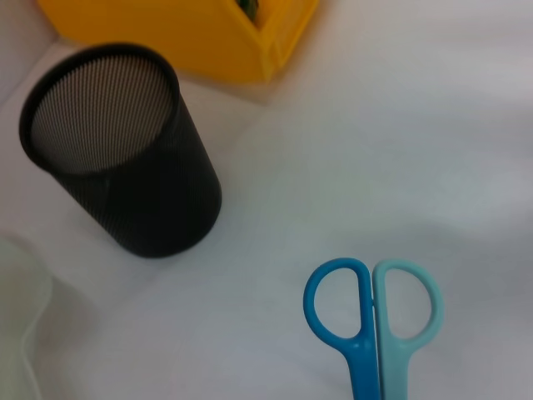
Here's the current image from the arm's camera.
> Whats the length of the pen holder at (x=106, y=122)
Reply in plain English.
124mm or so.
> Exceeds 35mm in width: the pen holder at (x=106, y=122)? True or false?
True.
> Work out how far the pen holder at (x=106, y=122) is from the yellow bin at (x=206, y=37). Reply in plain English.
90mm or so.
> Along the viewing direction, how far away is the pen holder at (x=106, y=122)? Reply in plain English.
Approximately 285mm.
